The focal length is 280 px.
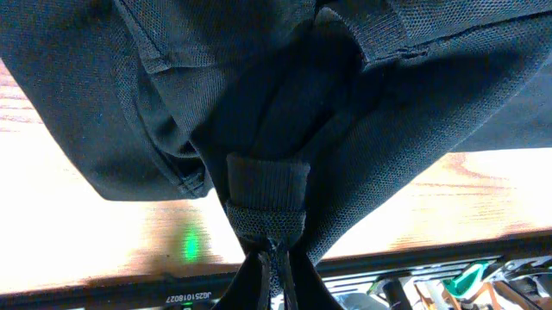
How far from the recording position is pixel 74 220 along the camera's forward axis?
217mm

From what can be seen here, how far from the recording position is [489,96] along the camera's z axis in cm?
13.7

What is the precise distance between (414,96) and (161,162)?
0.14m

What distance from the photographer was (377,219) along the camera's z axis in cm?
28.9

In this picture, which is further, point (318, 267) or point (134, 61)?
point (318, 267)

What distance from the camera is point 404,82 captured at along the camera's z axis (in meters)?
0.14

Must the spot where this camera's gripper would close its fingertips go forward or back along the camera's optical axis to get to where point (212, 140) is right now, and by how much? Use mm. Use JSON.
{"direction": "forward", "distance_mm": 53}

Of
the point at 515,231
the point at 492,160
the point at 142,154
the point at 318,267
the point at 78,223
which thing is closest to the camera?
the point at 142,154

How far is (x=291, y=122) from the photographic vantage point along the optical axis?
0.15 m

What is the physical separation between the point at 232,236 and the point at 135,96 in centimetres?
17.0

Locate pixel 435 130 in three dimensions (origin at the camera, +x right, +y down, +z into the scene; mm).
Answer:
(75, -12, 132)

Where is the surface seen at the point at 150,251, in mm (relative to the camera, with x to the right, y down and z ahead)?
(-121, 92, 265)

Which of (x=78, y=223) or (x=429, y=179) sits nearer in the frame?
(x=78, y=223)

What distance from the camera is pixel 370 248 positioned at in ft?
1.10

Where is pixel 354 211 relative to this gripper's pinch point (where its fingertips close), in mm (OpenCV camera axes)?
(36, -8, 33)

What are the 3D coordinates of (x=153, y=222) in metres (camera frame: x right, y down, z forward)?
(-0.105, 0.056, 0.235)

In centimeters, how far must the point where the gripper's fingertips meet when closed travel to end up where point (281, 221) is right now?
1.1

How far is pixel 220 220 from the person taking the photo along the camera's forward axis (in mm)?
248

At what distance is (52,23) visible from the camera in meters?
0.12

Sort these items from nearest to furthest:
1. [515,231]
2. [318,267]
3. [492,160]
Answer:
1. [492,160]
2. [318,267]
3. [515,231]

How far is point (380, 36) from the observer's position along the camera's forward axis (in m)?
0.12

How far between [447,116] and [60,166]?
228 millimetres

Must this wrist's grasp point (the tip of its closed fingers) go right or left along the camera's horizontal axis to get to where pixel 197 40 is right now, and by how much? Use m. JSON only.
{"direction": "left", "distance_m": 0.034}

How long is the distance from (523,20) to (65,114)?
0.23 m

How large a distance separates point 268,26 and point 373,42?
1.87 inches

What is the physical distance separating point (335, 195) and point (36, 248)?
259 mm

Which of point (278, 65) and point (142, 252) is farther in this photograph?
point (142, 252)
